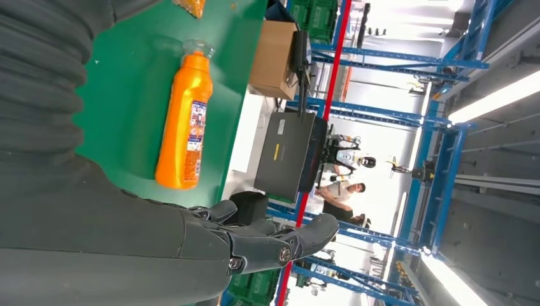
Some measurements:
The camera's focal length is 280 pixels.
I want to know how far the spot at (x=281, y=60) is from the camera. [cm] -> Roughly 86.9 centimeters.
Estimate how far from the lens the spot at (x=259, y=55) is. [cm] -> Roughly 89.0 centimeters.
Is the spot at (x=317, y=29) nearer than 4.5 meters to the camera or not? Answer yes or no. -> Yes.
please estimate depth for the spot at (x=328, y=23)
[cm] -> Roughly 242.2 centimeters.
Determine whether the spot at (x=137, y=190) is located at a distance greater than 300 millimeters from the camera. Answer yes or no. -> Yes.
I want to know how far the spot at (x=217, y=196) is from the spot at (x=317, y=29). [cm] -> Roughly 210.7 centimeters.
